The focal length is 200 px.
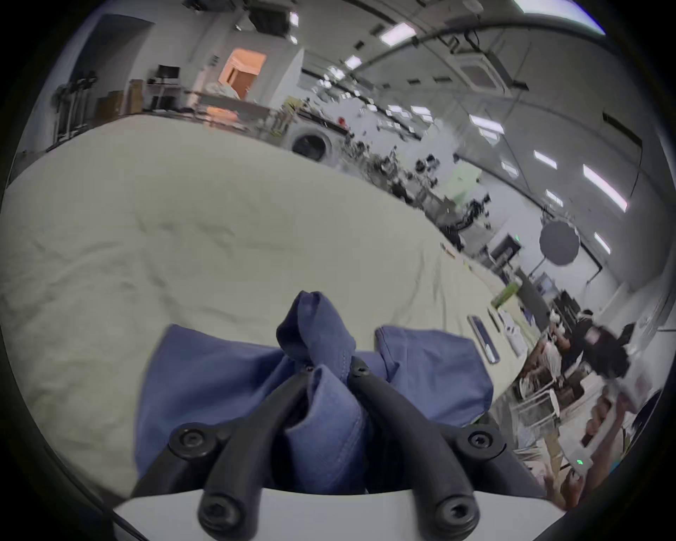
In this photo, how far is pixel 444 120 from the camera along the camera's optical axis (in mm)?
5093

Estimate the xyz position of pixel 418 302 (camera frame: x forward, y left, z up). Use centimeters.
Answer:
(39.8, -16.9, -6.6)

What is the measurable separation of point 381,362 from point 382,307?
0.445 ft

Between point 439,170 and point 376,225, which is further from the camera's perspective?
point 439,170

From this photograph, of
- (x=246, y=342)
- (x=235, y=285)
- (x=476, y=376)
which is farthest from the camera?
(x=476, y=376)

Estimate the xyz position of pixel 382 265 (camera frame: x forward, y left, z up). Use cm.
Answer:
(43.6, -9.8, 1.2)

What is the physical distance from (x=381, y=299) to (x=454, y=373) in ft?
0.598

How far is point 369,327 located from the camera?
0.279 meters

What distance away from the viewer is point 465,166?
4503 millimetres

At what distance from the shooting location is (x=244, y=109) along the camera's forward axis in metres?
1.308

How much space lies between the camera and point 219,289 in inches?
7.98

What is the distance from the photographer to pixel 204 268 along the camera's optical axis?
20.8cm

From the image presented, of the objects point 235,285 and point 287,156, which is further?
point 287,156

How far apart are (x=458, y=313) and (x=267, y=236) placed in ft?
1.607

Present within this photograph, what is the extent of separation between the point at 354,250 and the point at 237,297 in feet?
0.890

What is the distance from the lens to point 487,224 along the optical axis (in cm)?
388.4

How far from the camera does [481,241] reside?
4097 mm

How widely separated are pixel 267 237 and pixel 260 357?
0.712 feet

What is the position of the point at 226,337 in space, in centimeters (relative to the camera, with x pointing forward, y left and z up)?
(17.0, 11.0, -6.6)

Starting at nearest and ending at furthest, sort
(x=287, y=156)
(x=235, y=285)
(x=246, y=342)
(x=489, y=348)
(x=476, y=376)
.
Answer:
1. (x=246, y=342)
2. (x=235, y=285)
3. (x=476, y=376)
4. (x=489, y=348)
5. (x=287, y=156)

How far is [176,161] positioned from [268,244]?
14.64 inches

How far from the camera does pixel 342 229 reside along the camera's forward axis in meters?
0.469

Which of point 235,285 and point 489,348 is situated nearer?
point 235,285
